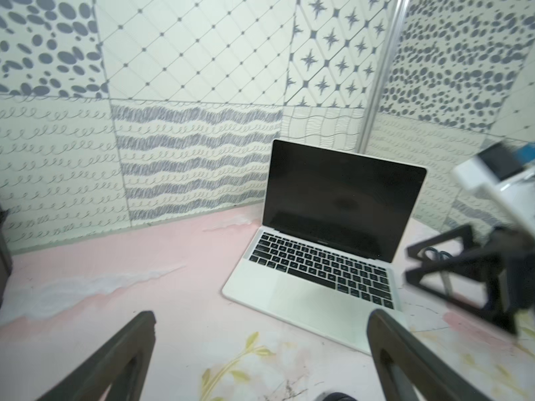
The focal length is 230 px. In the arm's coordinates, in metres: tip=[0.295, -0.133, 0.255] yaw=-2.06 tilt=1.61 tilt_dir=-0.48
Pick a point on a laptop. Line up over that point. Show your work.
Laptop: at (313, 270)
Where the gripper would land: below the picture
Offset right in the picture ≈ 0.119 m
Offset up in the picture ≈ 0.294 m
Picture right, in the arm's axes = (cos(yaw), sin(yaw)) = (cos(-2.06), sin(-2.06)) = (-0.470, -0.883)
Picture up, in the arm's axes = (-sin(yaw), cos(yaw)) = (0.883, -0.470)
Move = offset right · picture right + offset up · picture up = 0.119 · (-0.470, -0.883) + 0.294 · (0.883, -0.470) = (0.204, -0.243) m
New position = tip + move = (0.295, -0.133) + (0.204, -0.243) = (0.499, -0.376) m
Length of the move = √(0.204² + (-0.243)²) = 0.317 m
Lined up before the move (within 0.02 m)? 0.317 ≥ 0.02, so no
